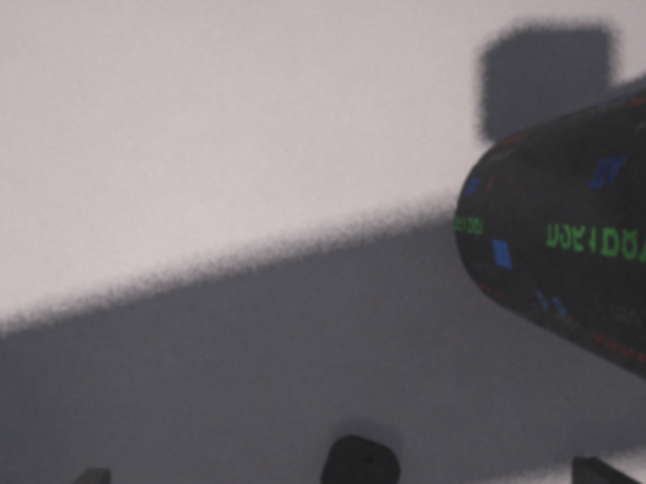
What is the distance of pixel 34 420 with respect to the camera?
189 millimetres

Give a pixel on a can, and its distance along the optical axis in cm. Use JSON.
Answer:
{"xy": [645, 233], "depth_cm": 8.5}

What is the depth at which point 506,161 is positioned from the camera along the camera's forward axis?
0.15 m

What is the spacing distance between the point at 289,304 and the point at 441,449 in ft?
0.24

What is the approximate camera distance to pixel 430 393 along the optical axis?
19.4 cm

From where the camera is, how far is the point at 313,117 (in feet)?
0.61

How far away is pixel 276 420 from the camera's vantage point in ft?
0.63

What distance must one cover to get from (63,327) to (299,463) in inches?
3.82

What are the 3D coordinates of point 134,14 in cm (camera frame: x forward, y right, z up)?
(18.1, -6.5, 7.8)

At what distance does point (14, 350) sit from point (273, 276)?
0.10 m

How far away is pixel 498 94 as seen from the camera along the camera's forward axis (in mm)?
188

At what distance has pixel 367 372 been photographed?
0.19m

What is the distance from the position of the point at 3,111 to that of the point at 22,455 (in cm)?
12.3

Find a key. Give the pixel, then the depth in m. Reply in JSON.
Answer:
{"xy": [360, 475], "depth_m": 0.191}

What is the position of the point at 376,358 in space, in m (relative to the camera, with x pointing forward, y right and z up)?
(0.192, 0.019, -0.041)

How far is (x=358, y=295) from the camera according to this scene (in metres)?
0.19
